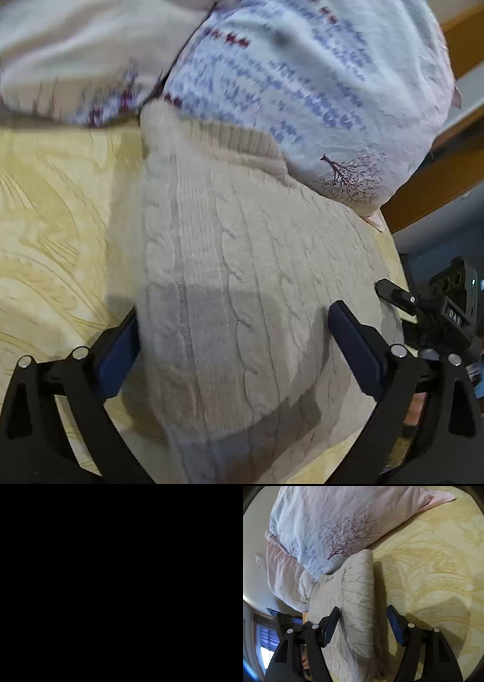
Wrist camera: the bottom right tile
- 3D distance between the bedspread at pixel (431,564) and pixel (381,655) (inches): 5.2
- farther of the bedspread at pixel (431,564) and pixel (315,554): pixel (315,554)
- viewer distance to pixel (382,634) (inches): 4.5
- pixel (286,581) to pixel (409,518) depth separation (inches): 7.3
